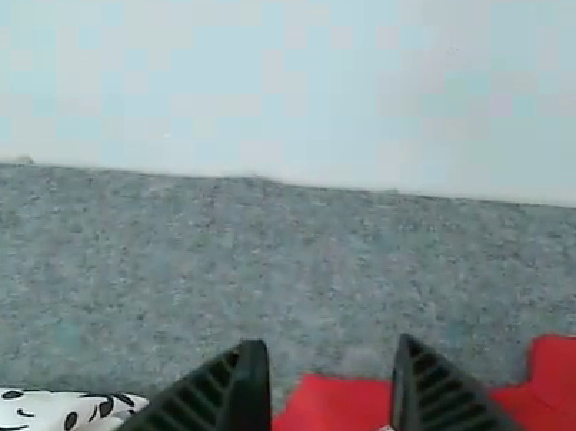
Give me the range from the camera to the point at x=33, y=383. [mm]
approx. 401 mm
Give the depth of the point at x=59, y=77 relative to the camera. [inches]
approx. 17.7 in
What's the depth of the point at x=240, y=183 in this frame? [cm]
approx. 49.9 cm
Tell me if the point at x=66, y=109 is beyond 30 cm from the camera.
yes
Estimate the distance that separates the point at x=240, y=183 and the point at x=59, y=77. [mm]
approx. 145 mm
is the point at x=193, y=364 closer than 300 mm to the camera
no
